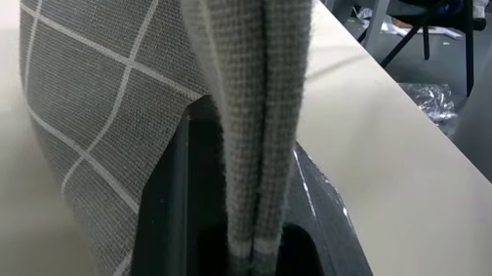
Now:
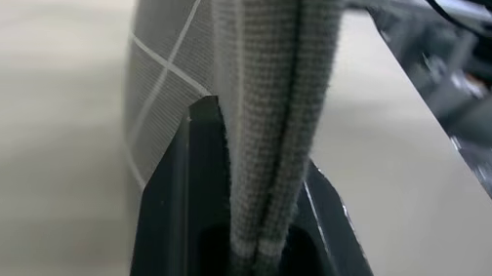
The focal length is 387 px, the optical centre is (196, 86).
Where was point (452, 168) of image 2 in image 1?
[392, 105]
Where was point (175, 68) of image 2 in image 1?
moved
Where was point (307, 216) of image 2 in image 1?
on the gripper
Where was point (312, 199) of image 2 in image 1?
on the gripper
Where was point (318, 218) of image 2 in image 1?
on the gripper
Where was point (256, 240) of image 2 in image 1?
on the gripper
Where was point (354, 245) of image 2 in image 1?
on the gripper
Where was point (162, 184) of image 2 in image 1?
on the gripper
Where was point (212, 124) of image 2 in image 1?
on the gripper
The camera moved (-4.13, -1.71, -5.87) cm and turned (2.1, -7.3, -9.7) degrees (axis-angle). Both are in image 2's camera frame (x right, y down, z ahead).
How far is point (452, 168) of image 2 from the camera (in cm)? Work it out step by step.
Same point in image 1: (392, 105)
Lens distortion: too large to triangulate
Depth ≈ 28.5 cm
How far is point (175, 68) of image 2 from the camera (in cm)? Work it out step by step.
Same point in image 1: it moved, so can't triangulate
Depth ≈ 11.4 cm
